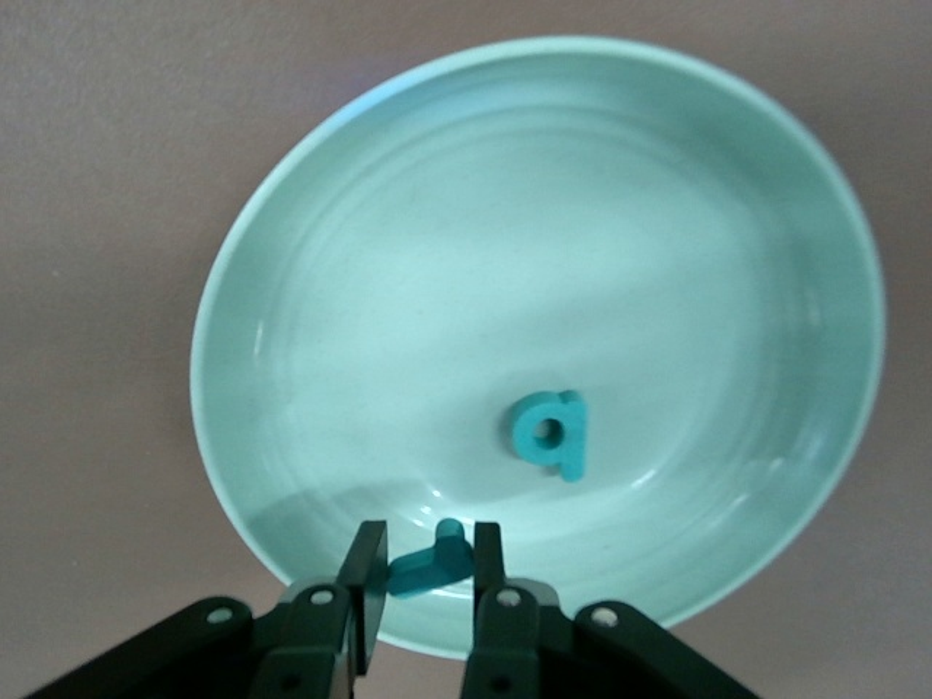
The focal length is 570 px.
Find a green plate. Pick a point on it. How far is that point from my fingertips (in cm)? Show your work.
Where the fingertips would meet: pixel (432, 557), depth ~ 16.4 cm
Green plate: pixel (437, 264), depth ~ 16.6 cm
Forward = object depth - fingertip depth = 16.6 - 16.4 = 0.2 cm
Right of the fingertips ~ 0.1 cm
Down from the fingertips ~ -8.5 cm
Total distance = sqrt(forward**2 + right**2 + down**2) = sqrt(0.2**2 + 0.1**2 + (-8.5)**2) = 8.5 cm
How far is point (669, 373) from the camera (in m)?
0.185
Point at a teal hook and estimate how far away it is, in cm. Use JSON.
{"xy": [425, 567], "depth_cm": 15.0}
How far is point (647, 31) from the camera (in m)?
0.148
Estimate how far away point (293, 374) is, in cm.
17.4
